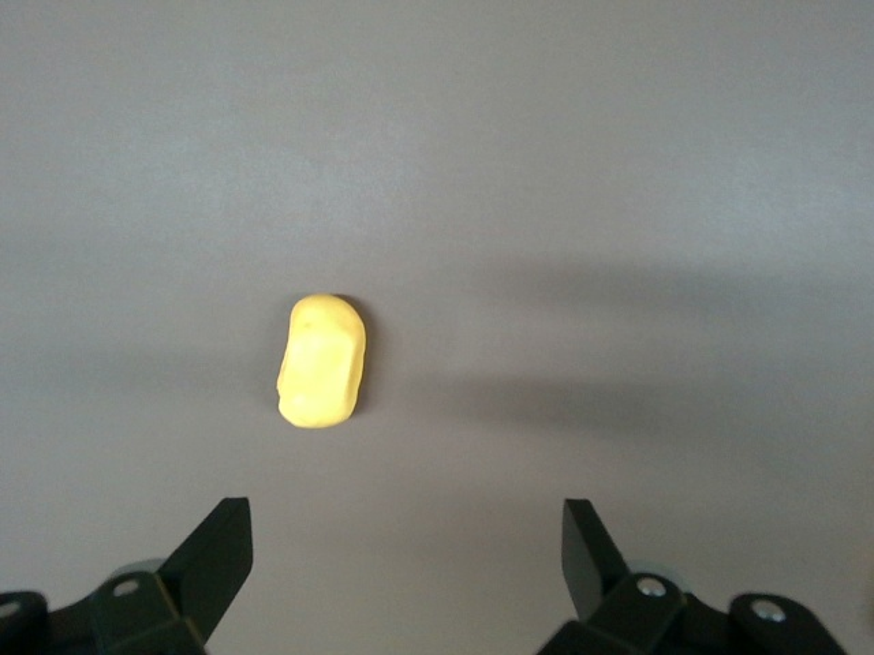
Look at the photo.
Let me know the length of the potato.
That's around 8.9 cm.
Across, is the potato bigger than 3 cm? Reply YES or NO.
YES
